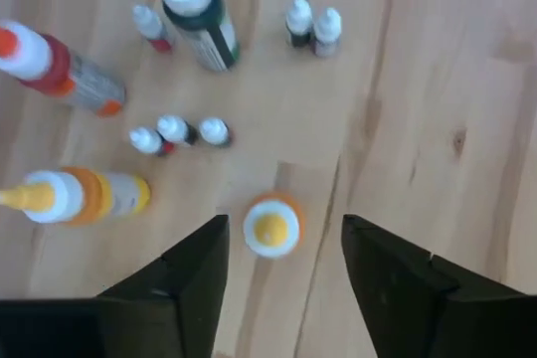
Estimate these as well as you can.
<question>vertical distance from gripper axis to the red-capped food coloring bottle @ 26,53 (gripper frame) (inches)? A rough figure will do. Format: JSON Use signs: + is down.</question>
<answer>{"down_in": -2}</answer>
<question>If I wanted my jaws lined up with the red-capped food coloring bottle @ 26,53, how far would I slide sideways (inches)? A rough figure will do. Format: JSON Positive means right.</question>
<answer>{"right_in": -5}</answer>
<question>Along the gripper's forward direction, how far do the fingertips have left to the red-capped food coloring bottle @ 26,53 (inches)? A rough figure will do. Format: JSON</question>
<answer>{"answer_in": 4}</answer>
